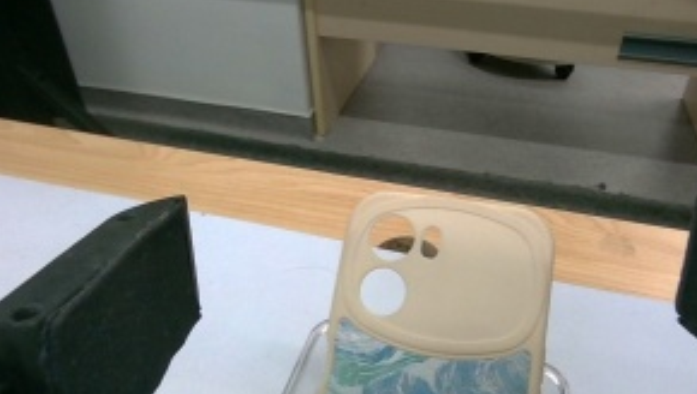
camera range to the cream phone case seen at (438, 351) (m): 0.19
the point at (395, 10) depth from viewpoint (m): 1.33
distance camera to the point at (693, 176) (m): 1.42
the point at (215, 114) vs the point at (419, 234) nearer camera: point at (419, 234)
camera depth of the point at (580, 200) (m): 1.36
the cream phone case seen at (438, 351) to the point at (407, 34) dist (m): 1.28
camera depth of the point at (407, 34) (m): 1.36
